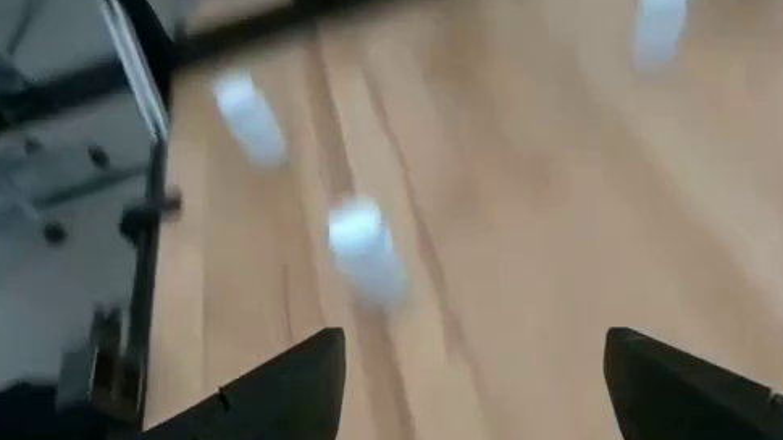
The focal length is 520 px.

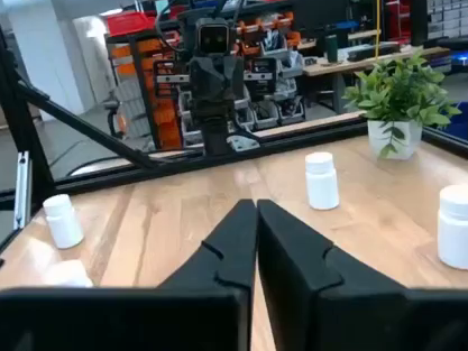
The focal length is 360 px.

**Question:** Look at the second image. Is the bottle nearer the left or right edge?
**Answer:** right

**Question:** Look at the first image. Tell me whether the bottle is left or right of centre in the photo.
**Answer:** left

